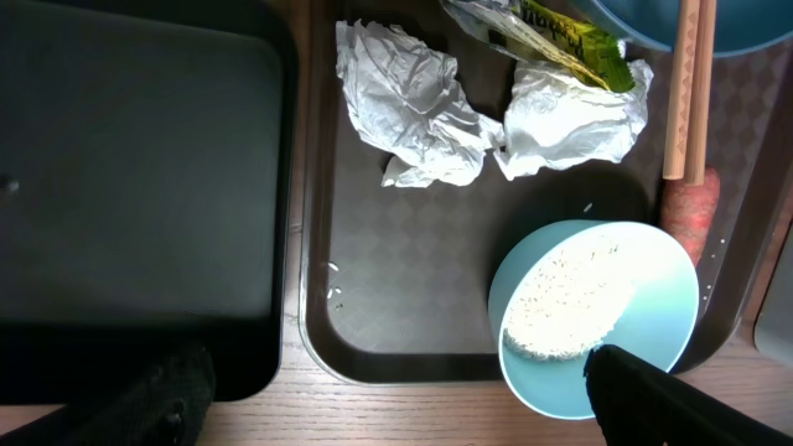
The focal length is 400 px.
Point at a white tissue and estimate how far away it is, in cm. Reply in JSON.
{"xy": [414, 118], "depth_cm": 18.6}
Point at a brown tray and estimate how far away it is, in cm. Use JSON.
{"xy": [416, 243], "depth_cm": 23.5}
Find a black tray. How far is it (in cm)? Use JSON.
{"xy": [146, 82], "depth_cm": 18.9}
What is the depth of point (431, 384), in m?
0.252
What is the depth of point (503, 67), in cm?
21.6
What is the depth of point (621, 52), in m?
0.205
